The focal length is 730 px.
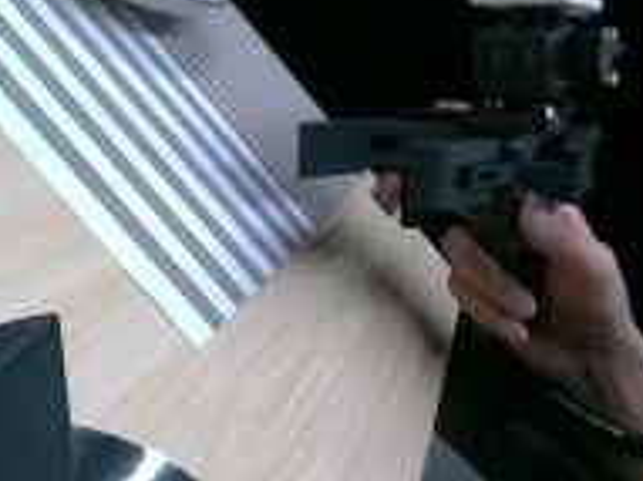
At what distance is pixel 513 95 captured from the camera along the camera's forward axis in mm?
346

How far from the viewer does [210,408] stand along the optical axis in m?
0.22

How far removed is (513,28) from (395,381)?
0.17 m

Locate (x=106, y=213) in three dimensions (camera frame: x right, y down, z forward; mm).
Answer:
(-69, -8, 238)

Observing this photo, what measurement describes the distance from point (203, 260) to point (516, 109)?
0.17 meters

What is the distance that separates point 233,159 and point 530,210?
13.5cm

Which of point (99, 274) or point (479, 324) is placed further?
point (479, 324)

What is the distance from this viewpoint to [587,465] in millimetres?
480

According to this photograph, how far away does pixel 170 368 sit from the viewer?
0.21 metres

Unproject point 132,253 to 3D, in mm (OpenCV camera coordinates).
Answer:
(-60, 5, 234)

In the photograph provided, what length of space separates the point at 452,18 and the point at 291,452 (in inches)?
45.44

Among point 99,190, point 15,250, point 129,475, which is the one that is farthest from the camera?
point 99,190

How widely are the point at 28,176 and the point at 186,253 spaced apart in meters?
0.06

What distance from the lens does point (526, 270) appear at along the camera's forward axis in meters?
0.35

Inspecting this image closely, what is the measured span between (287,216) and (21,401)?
27.8 cm

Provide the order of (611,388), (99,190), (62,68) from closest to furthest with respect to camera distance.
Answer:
(99,190) < (62,68) < (611,388)

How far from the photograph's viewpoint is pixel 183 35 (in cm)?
39.2

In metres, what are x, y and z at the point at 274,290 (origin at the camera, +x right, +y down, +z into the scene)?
(-0.019, 0.021, 0.294)

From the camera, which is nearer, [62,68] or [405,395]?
[62,68]

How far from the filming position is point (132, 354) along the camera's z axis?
0.670ft

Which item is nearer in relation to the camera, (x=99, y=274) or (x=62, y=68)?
(x=99, y=274)

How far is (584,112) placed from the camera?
351 mm

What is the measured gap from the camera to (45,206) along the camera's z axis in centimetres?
21.7
